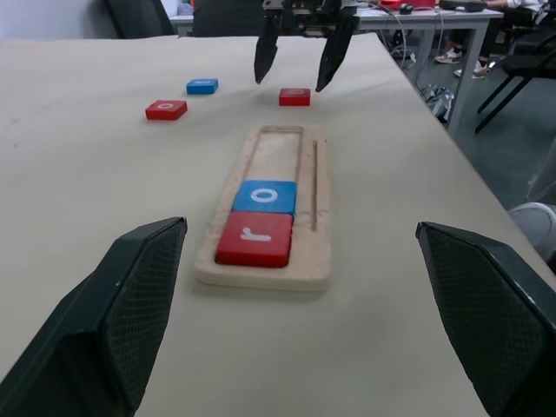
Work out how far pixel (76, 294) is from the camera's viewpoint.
2.4 inches.

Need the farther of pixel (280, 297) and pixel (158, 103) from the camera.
Pixel (158, 103).

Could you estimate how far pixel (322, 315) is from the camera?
5.4 inches.

